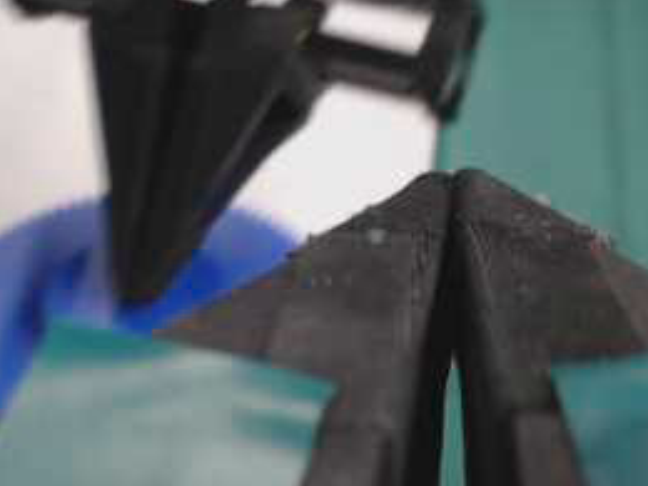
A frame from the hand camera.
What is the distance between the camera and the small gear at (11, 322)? Measured from the camera, the small gear at (11, 322) is 477 mm away.
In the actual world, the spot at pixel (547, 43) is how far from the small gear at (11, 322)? Going straight from the spot at pixel (547, 43) to the small gear at (11, 322) covers 254 mm.
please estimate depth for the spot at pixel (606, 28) The spot at pixel (606, 28) appears at a camera distance of 634 mm.
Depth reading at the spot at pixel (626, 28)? The distance from the camera to the spot at pixel (626, 28) is 634 mm.
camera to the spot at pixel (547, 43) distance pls Measured from the camera, the spot at pixel (547, 43) is 624 mm away.
